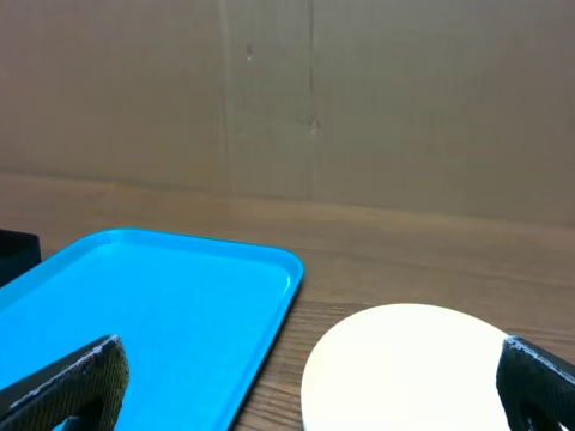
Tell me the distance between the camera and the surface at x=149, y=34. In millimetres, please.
629

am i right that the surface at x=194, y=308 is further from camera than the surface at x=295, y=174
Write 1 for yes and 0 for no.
0

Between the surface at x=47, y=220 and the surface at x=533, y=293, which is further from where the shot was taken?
surface at x=47, y=220

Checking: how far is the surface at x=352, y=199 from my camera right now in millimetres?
633

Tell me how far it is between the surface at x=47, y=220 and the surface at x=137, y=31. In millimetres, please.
330

